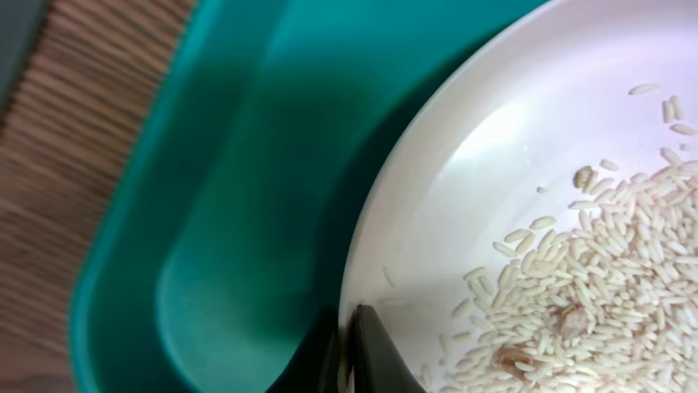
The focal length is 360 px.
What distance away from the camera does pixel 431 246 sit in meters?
0.10

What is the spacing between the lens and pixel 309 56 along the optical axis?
97mm

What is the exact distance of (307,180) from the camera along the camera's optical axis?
0.10 metres

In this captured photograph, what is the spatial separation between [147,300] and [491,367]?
3.89 inches

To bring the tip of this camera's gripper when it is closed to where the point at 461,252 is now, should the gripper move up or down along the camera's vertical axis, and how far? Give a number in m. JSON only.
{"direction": "up", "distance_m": 0.019}

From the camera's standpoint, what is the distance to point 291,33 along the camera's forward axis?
0.10 metres

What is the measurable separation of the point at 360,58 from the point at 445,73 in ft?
0.08

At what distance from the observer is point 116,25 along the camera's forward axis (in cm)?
9.4

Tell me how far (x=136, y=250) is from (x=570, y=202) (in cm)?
11.7

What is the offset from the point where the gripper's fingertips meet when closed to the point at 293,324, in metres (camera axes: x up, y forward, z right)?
(-0.005, 0.013, -0.016)

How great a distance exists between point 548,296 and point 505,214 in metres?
0.03

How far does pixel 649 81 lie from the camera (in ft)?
0.29

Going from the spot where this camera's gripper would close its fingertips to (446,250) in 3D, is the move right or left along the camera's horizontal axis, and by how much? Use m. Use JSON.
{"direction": "right", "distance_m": 0.028}

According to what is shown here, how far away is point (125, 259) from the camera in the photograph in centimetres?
9.2

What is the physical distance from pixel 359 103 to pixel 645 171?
7.9 cm

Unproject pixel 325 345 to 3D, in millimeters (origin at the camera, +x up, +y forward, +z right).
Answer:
(-30, 70, -4)

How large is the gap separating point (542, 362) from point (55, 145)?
0.15 m

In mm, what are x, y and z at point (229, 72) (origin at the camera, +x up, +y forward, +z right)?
(32, 91, -30)

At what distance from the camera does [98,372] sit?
9.0cm

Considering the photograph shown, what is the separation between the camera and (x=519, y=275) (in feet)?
0.31

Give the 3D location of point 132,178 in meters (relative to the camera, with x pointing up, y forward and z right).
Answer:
(0.004, 0.085, -0.052)

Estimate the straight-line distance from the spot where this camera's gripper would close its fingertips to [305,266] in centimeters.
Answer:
2.1
